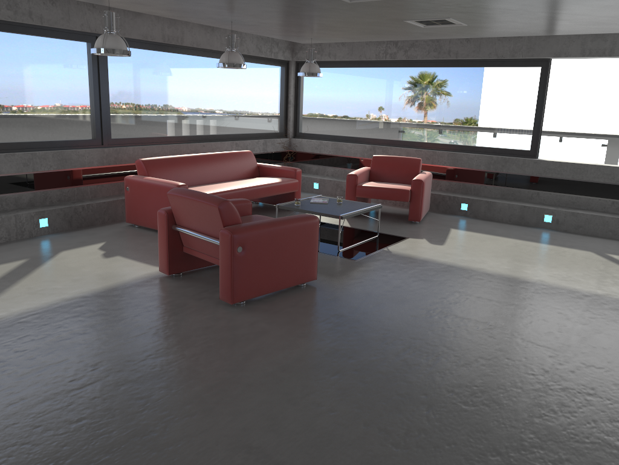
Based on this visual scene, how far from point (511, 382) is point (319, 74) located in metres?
6.01

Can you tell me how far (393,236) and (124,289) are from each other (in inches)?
144

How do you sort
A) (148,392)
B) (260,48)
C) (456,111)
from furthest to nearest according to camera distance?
(260,48) → (456,111) → (148,392)

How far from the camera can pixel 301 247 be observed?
488cm

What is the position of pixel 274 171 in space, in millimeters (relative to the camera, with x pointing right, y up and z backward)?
(-569, 978, -8629)

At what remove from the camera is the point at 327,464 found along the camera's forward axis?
8.46ft

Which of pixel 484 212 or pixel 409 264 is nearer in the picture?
pixel 409 264

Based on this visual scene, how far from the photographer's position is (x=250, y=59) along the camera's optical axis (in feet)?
31.6

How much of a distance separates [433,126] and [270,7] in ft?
14.7

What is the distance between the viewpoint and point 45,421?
2.83 meters

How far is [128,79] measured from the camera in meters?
7.67

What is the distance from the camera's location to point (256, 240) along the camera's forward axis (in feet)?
14.7

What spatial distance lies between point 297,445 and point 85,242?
448cm

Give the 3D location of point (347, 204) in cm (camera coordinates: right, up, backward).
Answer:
(49, 36, -695)

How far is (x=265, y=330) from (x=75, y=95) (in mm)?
4803

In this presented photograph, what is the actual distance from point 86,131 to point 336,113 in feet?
15.6

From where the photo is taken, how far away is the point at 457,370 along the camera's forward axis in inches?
140

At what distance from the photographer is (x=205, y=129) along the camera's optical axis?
29.8 feet

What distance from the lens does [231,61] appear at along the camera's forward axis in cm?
677

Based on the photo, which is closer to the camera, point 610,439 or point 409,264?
point 610,439

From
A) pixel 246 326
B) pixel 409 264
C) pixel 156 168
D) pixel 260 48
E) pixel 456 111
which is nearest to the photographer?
pixel 246 326

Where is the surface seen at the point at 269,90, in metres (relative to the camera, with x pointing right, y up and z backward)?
(-0.77, 2.71, -10.27)
